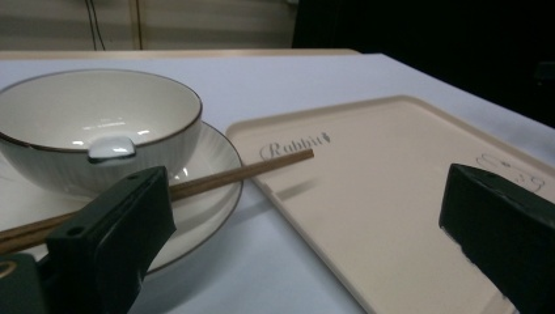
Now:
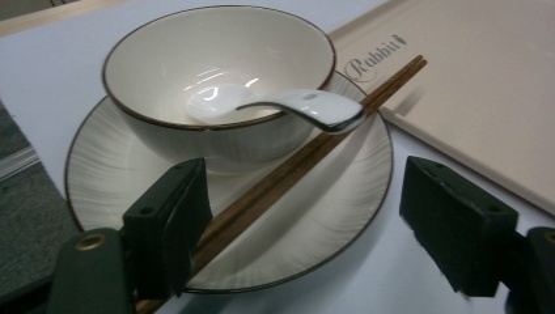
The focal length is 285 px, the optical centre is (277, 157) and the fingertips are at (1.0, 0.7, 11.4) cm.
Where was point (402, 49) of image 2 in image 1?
[323, 145]
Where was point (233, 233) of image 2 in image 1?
[24, 242]
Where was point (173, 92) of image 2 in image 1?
[70, 128]
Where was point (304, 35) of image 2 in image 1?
[189, 105]
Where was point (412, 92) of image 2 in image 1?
[307, 181]
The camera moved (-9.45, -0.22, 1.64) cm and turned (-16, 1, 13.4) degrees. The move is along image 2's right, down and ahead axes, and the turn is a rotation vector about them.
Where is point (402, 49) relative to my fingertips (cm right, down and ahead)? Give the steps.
In image 1: (323, 145)
Lens distortion: small
With the camera's turn undone = (323, 145) rotated by (16, -1, -13.4) degrees = (307, 52)
Shift in x = 307 - 402 = -95 px
Pixels from centre = 307 - 277 = 30 px
Depth = (focal length * move right - pixels from centre * move ahead) / shift = (285 * (-9.45) - 30 * 1.64) / (-95) = (-2693.25 - 49.2) / (-95) = -2742.45 / (-95) = 28.9 cm
Right of the camera = (x - centre x) * depth / focal length = (402 - 277) * 28.9 / 285 = 12.7 cm
Down from the camera = (y - centre y) * depth / focal length = (49 - 157) * 28.9 / 285 = -11.0 cm
Offset = (right, down, depth) - fingertips = (12.7, -11.0, 28.9) - (1.0, 0.7, 11.4) = (11.7, -11.7, 17.5) cm
Between the fingers? no
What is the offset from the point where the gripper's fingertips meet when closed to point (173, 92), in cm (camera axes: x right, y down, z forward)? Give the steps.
In image 1: (70, 128)
Lens distortion: small
With the camera's turn undone = (70, 128) rotated by (16, -1, -13.4) degrees = (42, 97)
Shift in x = 42 - 173 = -131 px
Pixels from centre = 42 - 277 = -235 px
Depth = (focal length * move right - pixels from centre * move ahead) / shift = (285 * (-9.45) - (-235) * 1.64) / (-131) = (-2693.25 - (-385.4)) / (-131) = -2307.85 / (-131) = 17.6 cm
Right of the camera = (x - centre x) * depth / focal length = (173 - 277) * 17.6 / 285 = -6.4 cm
Down from the camera = (y - centre y) * depth / focal length = (92 - 157) * 17.6 / 285 = -4.0 cm
Offset = (right, down, depth) - fingertips = (-6.4, -4.0, 17.6) - (1.0, 0.7, 11.4) = (-7.4, -4.7, 6.2) cm
Between the fingers? no
